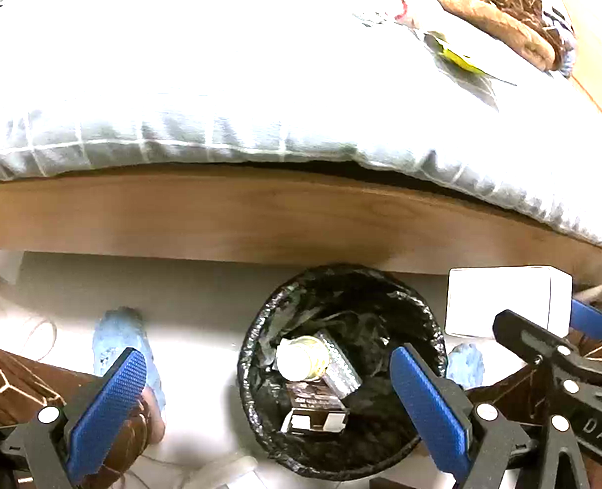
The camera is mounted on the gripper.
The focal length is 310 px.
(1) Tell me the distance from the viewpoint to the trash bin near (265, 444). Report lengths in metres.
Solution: 0.286 m
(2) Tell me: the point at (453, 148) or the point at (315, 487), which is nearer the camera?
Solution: the point at (453, 148)
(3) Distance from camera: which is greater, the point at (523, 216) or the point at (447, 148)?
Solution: the point at (523, 216)
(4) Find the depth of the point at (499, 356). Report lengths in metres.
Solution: 0.689 m
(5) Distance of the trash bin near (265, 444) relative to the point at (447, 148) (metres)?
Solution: 0.340 m
